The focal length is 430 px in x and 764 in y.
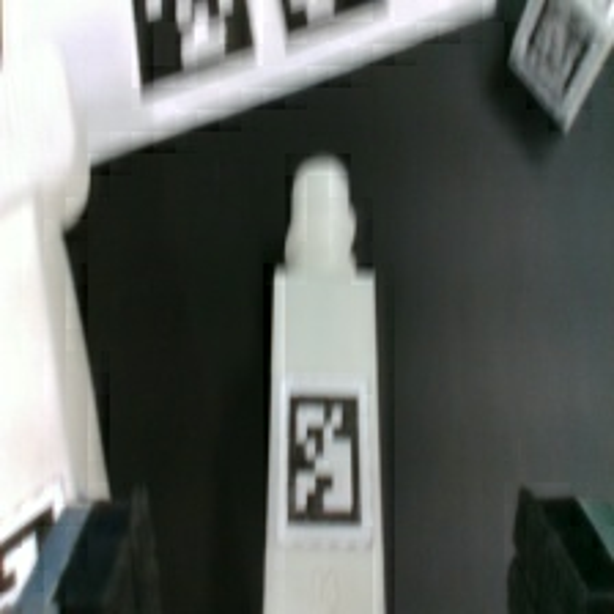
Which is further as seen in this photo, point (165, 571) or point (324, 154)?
point (324, 154)

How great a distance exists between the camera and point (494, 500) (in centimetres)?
14.2

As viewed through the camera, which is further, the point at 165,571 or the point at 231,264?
the point at 231,264

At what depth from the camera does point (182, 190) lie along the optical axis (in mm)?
158

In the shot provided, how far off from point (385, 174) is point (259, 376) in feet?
0.210

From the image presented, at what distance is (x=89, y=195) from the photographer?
0.509ft

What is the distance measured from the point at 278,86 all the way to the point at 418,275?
0.221 feet

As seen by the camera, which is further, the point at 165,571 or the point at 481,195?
the point at 481,195

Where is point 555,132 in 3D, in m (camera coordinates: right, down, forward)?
(0.095, -0.037, 0.170)

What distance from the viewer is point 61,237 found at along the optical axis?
146 mm

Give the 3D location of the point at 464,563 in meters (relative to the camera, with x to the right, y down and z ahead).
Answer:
(0.049, 0.047, 0.138)

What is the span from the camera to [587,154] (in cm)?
16.8

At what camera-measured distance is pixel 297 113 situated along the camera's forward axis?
0.546 ft

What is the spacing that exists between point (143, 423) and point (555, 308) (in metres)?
0.144

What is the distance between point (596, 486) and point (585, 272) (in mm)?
43

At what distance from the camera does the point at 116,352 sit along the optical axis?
14.5 cm

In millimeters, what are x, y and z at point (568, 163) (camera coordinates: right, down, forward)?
(99, -30, 167)

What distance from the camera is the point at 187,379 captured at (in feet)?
0.474

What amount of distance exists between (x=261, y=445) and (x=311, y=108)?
0.075 meters

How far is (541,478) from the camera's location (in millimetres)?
144

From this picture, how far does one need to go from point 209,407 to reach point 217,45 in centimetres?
8.1
